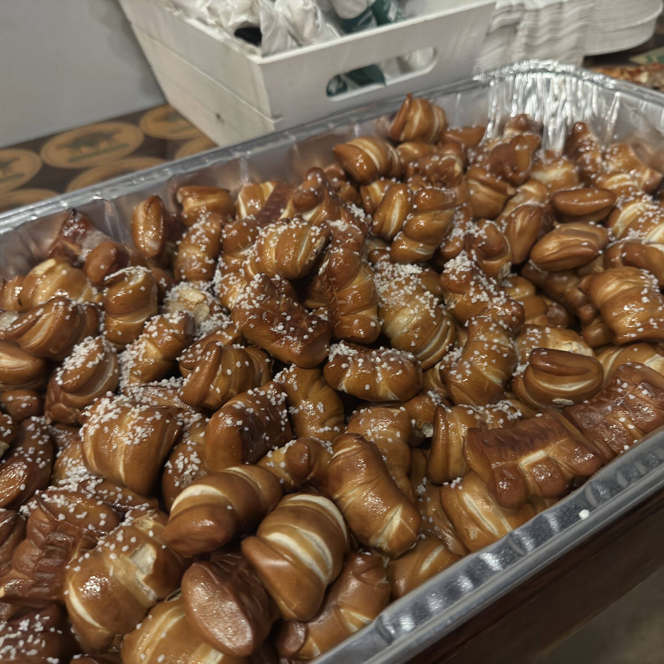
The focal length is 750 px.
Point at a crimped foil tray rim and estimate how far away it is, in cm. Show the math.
Location: (288, 139)
Edges: (0, 213), (655, 92)
Size in the image = sqrt((655 - 0)^2 + (213 - 92)^2) = 666 px
Actual size ≈ 43.7 cm
Depth = focal length * actual size / size in the image = 750 * 43.7 / 666 = 49.2 cm
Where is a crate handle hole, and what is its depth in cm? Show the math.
Location: (378, 77)
Edges: (326, 92), (437, 56)
Size in the image = sqrt((437 - 326)^2 + (92 - 56)^2) = 117 px
Actual size ≈ 8.4 cm
Depth = focal length * actual size / size in the image = 750 * 8.4 / 117 = 53.8 cm
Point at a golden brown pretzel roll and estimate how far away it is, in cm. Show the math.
Location: (120, 580)
Edges: (79, 640), (165, 515)
Size in the image = sqrt((165 - 79)^2 + (640 - 515)^2) = 152 px
Actual size ≈ 6.3 cm
Depth = focal length * actual size / size in the image = 750 * 6.3 / 152 = 31.1 cm
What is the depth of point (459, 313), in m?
0.40
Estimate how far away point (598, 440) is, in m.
0.34
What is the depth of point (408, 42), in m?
0.51
